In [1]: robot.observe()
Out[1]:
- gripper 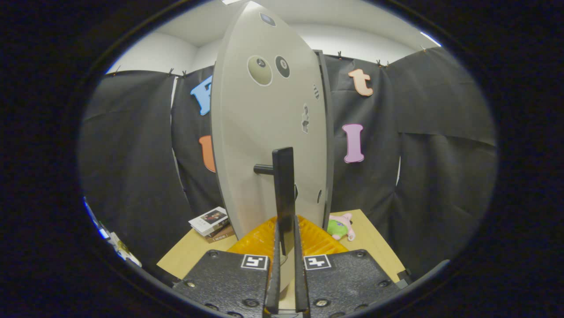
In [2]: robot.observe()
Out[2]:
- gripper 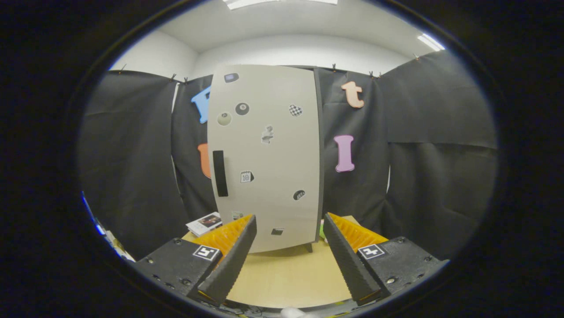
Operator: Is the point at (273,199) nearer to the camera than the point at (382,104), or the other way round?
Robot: The point at (273,199)
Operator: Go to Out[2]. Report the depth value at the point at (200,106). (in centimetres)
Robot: Roughly 95.2 cm
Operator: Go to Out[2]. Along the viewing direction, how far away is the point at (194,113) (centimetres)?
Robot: Roughly 96.9 cm
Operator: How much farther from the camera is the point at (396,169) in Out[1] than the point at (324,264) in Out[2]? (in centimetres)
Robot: 47.1 cm
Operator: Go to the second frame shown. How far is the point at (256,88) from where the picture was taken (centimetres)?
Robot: Roughly 36.2 cm
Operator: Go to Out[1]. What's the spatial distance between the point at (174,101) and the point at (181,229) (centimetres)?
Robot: Roughly 131.3 cm
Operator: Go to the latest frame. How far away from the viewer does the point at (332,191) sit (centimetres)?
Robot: Roughly 108.5 cm
